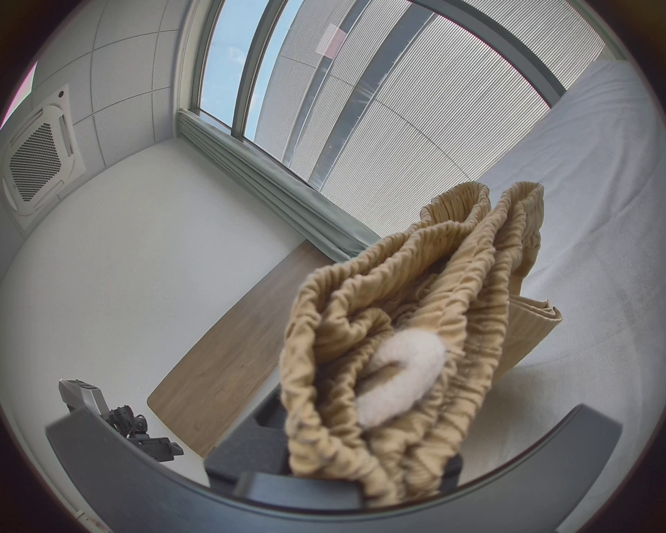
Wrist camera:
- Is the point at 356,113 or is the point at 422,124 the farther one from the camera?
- The point at 356,113
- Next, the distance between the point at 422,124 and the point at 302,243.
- About 106.8 cm
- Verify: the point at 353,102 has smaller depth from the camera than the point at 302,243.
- Yes
